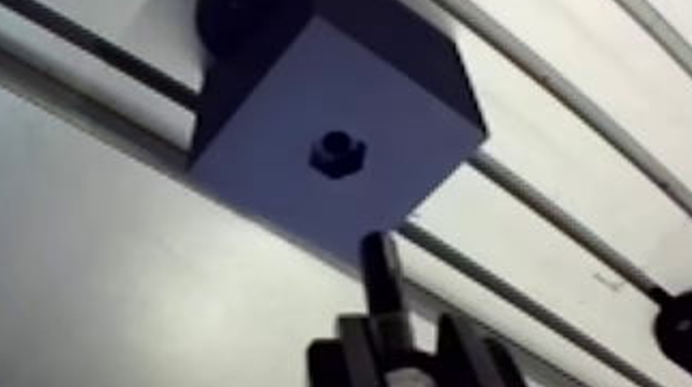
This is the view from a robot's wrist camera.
(1) Depth of point (267, 54) from the viewer? (Unit: m)
Solution: 0.267 m.
(2) Estimate the real-world distance between point (422, 158) and point (546, 112). (Unit: m)
Solution: It comes to 0.100 m.
(3) Quick check: how far is point (611, 3) from point (267, 54)? (Unit: m)
Solution: Close to 0.152 m.
(4) how far point (269, 162) from point (123, 325)
(Unit: m)
Solution: Roughly 0.171 m.
(5) Find the distance between point (123, 325) and the camera. (Unit: m)
Solution: It's about 0.405 m away.
